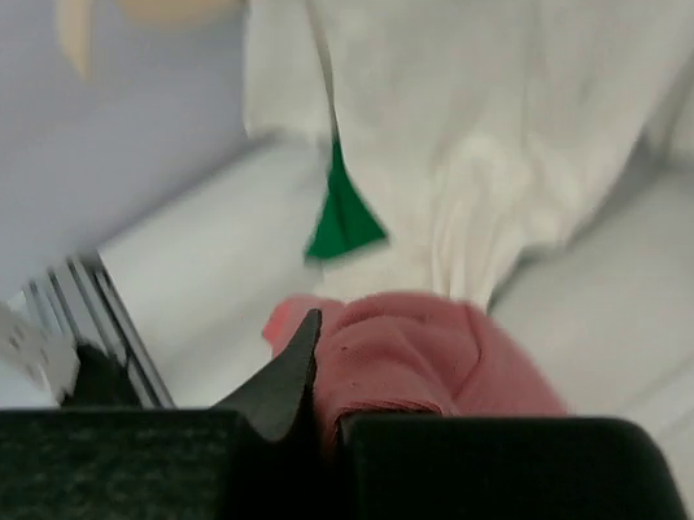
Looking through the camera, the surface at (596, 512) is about 3.1 centimeters away.
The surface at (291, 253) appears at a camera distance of 65.9 centimeters.
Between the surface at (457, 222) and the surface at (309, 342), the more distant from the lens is the surface at (457, 222).
